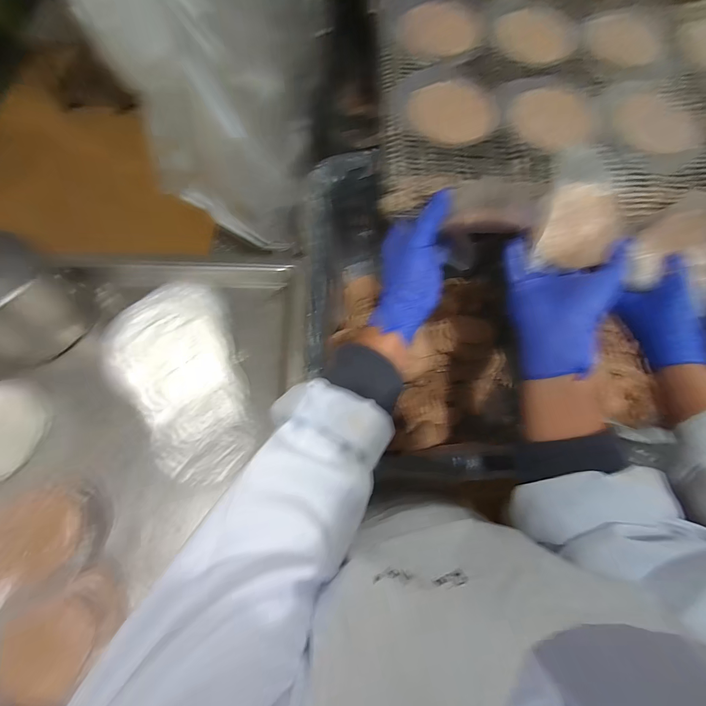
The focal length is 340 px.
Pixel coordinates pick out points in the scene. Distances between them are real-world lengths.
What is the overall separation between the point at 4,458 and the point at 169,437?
0.18 m

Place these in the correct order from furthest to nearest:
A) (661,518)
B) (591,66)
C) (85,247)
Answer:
(85,247) → (591,66) → (661,518)

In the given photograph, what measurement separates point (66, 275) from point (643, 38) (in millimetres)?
797

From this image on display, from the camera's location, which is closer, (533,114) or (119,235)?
(533,114)

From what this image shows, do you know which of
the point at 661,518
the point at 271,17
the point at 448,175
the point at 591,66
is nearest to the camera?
the point at 661,518

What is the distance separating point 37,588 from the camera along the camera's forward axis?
34.3 centimetres

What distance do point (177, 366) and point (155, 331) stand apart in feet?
0.19

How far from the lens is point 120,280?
52.4 cm

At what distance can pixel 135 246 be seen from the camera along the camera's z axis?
1.90 metres

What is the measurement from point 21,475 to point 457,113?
2.112ft

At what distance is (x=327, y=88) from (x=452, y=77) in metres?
0.38

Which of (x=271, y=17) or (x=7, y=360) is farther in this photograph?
(x=271, y=17)

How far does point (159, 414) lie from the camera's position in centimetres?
42.8

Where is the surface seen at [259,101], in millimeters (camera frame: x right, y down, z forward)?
(-170, -454, 610)

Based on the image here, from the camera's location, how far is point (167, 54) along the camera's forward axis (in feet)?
1.83

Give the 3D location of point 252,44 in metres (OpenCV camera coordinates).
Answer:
(-0.161, -0.496, 0.542)

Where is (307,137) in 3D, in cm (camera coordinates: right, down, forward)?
(-9.7, -45.5, 71.1)

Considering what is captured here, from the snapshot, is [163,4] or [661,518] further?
[163,4]

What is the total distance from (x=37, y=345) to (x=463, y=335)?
629 mm

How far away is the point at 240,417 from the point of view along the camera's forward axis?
1.457ft

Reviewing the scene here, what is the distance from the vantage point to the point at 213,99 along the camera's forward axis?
2.001ft

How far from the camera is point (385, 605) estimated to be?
0.19 metres

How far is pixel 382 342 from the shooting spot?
12.08 inches
